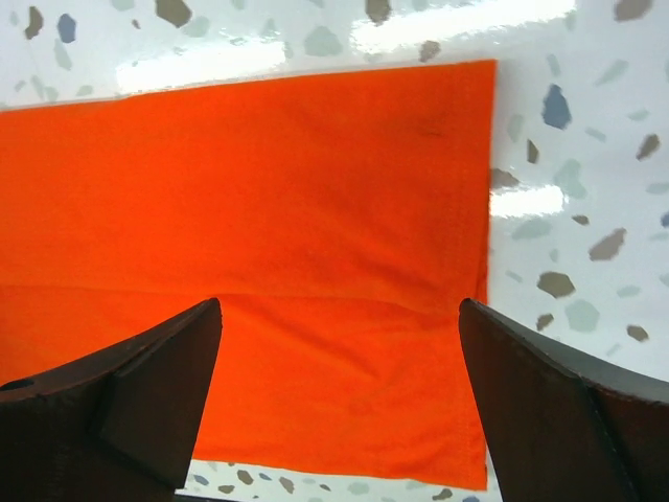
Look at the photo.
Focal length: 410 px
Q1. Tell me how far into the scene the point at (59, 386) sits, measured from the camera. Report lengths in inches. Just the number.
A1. 2.7

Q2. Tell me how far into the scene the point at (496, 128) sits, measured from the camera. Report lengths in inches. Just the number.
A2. 8.4

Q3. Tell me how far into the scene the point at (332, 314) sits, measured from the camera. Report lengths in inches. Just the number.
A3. 10.9

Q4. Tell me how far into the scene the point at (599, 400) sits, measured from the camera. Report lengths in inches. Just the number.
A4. 2.6

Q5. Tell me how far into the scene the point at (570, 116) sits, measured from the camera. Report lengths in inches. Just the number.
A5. 8.0

